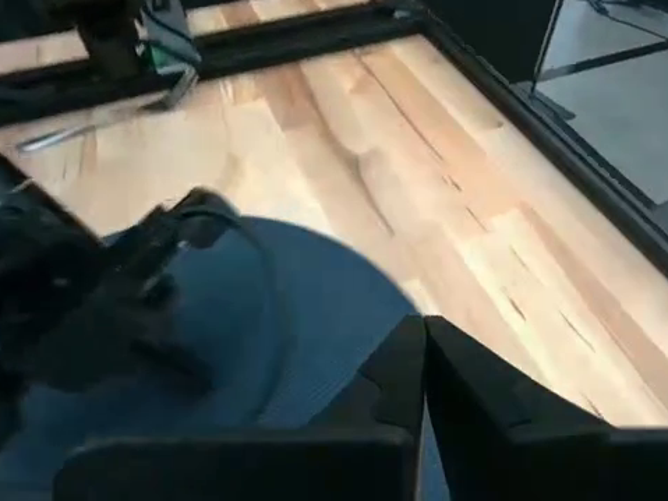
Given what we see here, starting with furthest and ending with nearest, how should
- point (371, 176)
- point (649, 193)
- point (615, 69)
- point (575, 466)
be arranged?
point (615, 69)
point (649, 193)
point (371, 176)
point (575, 466)

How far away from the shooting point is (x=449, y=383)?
0.254 ft

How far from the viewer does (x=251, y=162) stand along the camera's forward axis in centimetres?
45.0

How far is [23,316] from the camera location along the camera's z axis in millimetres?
219

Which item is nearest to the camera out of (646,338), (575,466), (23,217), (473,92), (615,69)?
(575,466)

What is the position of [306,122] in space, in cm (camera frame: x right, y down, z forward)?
(-2.9, -13.6, 48.5)

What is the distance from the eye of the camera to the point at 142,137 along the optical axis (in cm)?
48.3

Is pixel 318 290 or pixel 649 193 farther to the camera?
pixel 649 193

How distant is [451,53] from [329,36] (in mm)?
153

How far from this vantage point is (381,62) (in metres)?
0.553

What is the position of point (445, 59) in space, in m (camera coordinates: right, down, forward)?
(0.139, -0.238, 0.551)

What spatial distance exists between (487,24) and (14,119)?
5.043ft

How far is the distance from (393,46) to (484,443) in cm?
58.9

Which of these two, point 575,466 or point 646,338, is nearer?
point 575,466

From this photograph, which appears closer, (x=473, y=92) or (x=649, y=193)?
(x=473, y=92)

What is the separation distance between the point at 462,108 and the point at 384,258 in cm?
22.7

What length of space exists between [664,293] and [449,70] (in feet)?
1.137

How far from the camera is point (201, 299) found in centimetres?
34.8

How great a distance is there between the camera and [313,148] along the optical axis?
45.9cm

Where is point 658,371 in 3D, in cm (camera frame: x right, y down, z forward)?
(22.7, 8.5, 29.3)

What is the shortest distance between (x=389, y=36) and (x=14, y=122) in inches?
17.22

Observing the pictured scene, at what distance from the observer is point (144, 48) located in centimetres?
51.2

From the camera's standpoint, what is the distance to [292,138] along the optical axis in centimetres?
47.0
